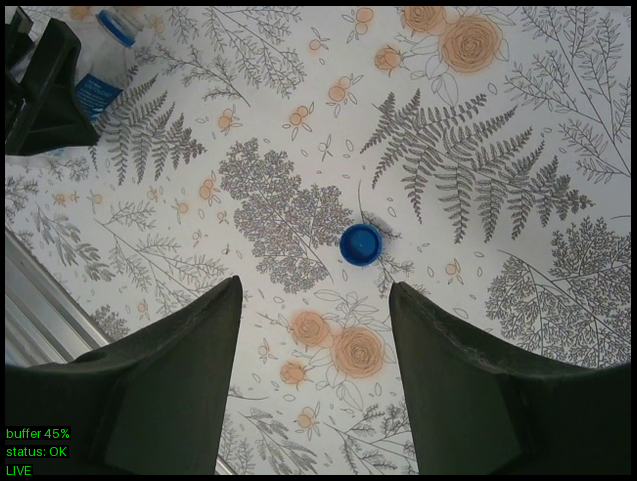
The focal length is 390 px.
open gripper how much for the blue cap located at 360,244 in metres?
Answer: 0.031 m
